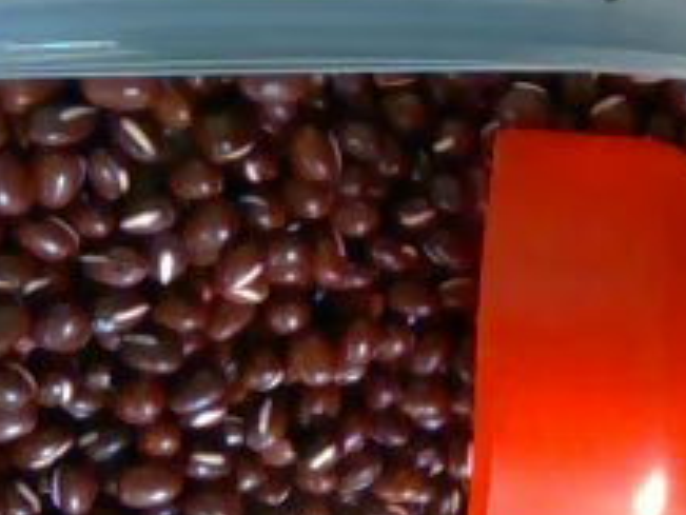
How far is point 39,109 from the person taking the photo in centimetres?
12.0

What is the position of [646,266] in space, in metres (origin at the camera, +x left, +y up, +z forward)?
(-0.033, -0.001, 0.107)

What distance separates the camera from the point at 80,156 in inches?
4.86

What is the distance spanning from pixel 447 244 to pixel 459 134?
0.046 ft

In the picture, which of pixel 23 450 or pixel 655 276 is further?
pixel 23 450

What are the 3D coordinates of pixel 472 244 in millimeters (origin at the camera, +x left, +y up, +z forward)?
(-17, 2, 129)

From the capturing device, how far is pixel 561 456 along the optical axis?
0.11 meters

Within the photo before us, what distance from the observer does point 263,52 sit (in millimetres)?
94

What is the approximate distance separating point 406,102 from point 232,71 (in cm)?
3.1

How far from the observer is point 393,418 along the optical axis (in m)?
0.14

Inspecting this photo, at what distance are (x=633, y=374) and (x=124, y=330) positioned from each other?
61 millimetres

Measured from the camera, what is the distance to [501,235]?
11.1 cm

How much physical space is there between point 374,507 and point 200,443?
24 millimetres

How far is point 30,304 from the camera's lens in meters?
0.13

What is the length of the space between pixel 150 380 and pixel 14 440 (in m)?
0.02

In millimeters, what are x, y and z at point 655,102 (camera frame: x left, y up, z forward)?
(-40, 20, 127)

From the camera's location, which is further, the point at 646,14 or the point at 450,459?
the point at 450,459

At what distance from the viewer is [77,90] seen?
12.1 cm

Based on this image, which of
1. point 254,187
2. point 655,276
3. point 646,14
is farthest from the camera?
point 254,187

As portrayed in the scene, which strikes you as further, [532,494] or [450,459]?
[450,459]

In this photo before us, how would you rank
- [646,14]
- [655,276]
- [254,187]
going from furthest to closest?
[254,187] > [655,276] > [646,14]

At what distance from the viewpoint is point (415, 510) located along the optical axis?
0.14 meters

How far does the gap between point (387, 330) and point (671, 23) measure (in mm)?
59
